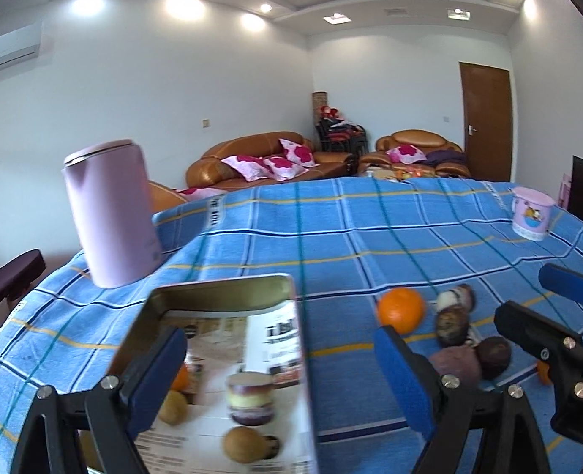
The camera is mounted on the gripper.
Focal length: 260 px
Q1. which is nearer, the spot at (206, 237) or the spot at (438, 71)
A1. The spot at (206, 237).

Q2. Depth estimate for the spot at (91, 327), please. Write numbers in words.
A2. Two hundred thirty-nine millimetres.

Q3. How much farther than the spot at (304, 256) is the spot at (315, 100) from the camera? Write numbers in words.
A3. Three thousand eight hundred thirty-nine millimetres.

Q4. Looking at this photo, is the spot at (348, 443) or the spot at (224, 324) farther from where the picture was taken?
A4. The spot at (224, 324).

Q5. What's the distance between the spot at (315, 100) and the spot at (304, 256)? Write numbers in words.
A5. Four thousand six hundred three millimetres.

